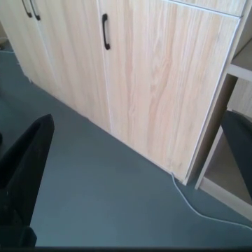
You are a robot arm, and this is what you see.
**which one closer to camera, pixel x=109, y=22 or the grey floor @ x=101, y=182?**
pixel x=109, y=22

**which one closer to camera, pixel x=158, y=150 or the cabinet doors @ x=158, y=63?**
the cabinet doors @ x=158, y=63

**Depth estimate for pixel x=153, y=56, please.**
~66.1 cm

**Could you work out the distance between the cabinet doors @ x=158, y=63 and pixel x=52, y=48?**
~52.6 cm

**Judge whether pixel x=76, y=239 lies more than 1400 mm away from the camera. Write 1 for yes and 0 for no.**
0

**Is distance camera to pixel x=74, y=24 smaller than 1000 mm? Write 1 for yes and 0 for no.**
1

